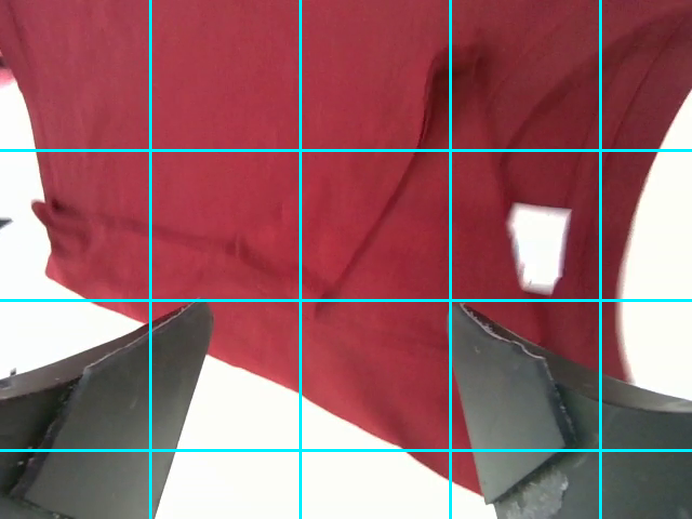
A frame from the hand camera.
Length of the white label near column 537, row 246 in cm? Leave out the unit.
4.0
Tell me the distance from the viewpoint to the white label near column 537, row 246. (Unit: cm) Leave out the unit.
19.1
